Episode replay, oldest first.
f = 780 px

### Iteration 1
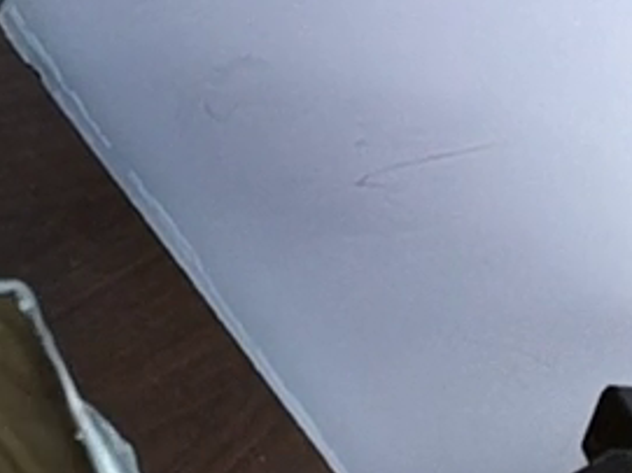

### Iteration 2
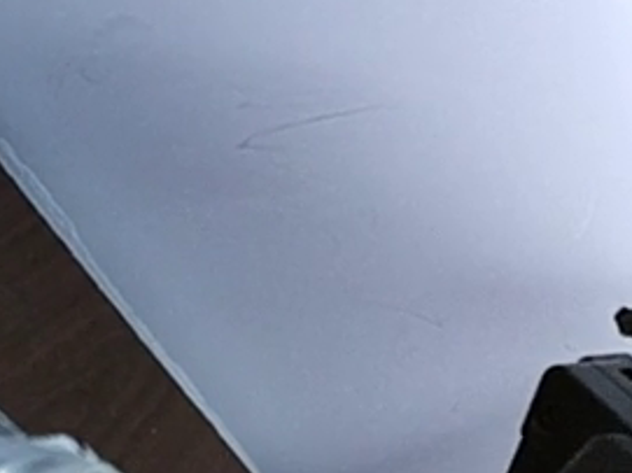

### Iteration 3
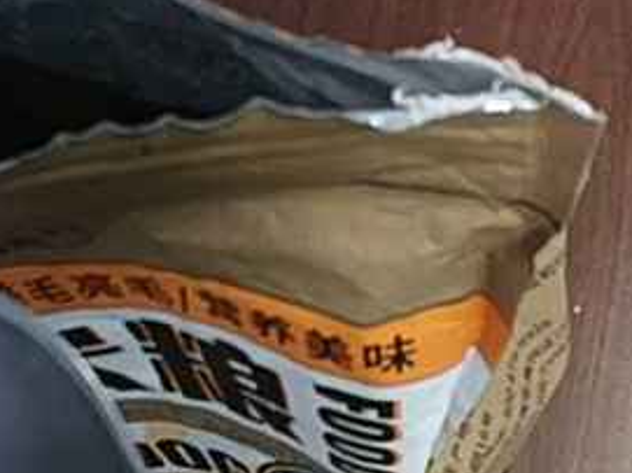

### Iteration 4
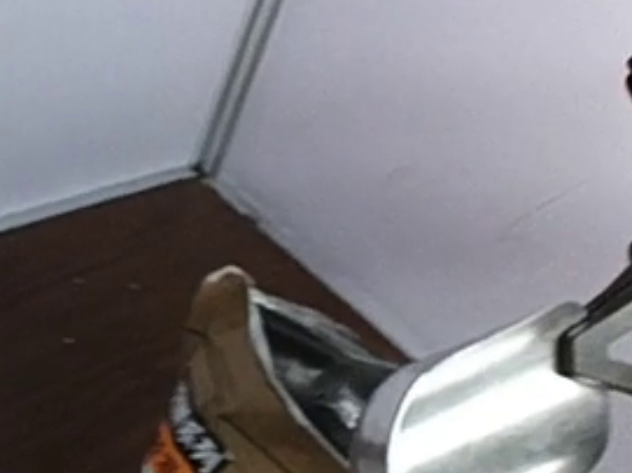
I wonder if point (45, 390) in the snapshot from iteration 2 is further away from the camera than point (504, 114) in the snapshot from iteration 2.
no
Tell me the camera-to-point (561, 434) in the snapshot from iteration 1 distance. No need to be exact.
about 642 mm
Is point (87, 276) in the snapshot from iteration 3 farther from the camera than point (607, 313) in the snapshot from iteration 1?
no
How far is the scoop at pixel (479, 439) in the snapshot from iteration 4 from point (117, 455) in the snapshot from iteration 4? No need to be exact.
about 456 mm
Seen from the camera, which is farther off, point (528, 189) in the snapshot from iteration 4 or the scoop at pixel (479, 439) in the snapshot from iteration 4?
point (528, 189) in the snapshot from iteration 4
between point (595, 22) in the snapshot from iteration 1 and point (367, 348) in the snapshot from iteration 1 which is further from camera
point (367, 348) in the snapshot from iteration 1
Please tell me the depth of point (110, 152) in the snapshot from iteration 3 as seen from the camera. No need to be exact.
about 116 mm
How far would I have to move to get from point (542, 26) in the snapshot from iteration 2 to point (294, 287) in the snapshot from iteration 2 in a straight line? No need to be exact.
about 291 mm
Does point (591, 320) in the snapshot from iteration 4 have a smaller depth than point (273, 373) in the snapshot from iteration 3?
no
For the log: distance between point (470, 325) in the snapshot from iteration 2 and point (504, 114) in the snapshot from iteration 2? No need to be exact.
about 174 mm
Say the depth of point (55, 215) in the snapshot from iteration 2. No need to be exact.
about 659 mm
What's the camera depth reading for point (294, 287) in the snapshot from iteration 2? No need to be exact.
about 657 mm
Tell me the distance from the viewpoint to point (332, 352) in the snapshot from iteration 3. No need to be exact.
about 150 mm
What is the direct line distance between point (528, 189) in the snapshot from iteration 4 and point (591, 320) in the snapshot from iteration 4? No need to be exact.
about 569 mm
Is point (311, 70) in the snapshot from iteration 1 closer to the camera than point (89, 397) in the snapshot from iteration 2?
no
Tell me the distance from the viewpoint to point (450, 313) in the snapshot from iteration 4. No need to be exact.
about 896 mm
